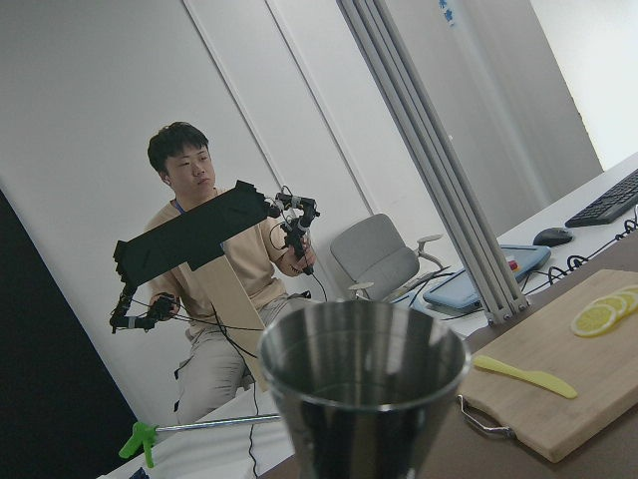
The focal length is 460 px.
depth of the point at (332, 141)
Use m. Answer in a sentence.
It's roughly 2.71m from the lens.
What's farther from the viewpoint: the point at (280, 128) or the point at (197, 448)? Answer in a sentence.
The farther one is the point at (280, 128).
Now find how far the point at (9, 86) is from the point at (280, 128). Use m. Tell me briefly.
Around 1.34m.
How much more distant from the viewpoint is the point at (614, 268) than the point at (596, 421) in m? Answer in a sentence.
That's about 0.30m.
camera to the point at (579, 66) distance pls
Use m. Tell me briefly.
Depth: 2.26m.
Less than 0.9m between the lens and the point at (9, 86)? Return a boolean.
False
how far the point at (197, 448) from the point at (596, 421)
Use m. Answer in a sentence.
My estimate is 0.97m.
